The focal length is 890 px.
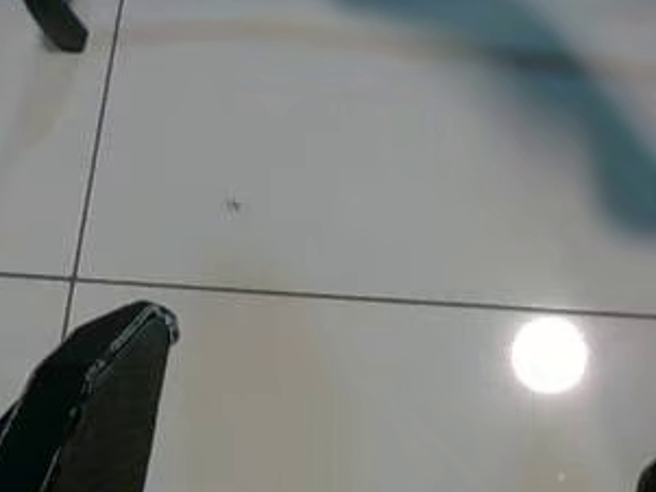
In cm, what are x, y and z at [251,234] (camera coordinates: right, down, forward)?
(-6.4, -1.0, 77.3)

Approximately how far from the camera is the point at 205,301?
0.76 m

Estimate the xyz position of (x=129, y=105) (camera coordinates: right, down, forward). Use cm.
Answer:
(-17.7, -12.7, 81.9)

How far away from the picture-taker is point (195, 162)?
0.80m

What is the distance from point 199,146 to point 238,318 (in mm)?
160

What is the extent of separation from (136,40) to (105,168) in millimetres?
126

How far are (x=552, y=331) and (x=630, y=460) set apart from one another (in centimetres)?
11.4

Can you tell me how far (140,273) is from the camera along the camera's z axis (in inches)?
30.59

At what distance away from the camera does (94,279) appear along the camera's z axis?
781 mm

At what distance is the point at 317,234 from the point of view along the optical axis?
30.10 inches

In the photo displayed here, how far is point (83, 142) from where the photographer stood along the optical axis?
2.668 ft

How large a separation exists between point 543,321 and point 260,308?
23.3 cm

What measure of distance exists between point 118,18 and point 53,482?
0.82 m

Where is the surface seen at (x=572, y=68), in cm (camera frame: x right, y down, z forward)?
(21.4, -15.5, 77.0)

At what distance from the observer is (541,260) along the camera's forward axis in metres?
0.73

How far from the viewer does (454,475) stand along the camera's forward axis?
69.5 cm

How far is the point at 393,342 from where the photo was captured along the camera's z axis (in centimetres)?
73.1

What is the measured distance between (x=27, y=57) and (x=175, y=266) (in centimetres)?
25.2
